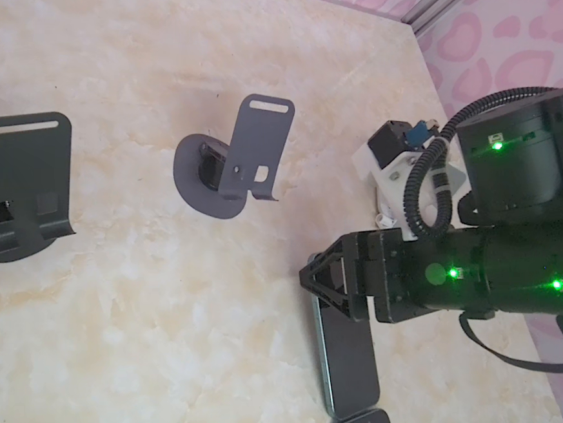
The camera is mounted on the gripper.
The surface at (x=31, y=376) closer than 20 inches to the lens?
yes
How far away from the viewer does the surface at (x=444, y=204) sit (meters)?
0.348 meters
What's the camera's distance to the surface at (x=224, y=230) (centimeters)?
41.1 centimeters
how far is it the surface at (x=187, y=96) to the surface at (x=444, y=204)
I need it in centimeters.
25.9 centimeters
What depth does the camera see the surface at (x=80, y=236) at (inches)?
12.6 inches
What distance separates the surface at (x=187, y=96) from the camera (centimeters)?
44.4 centimeters
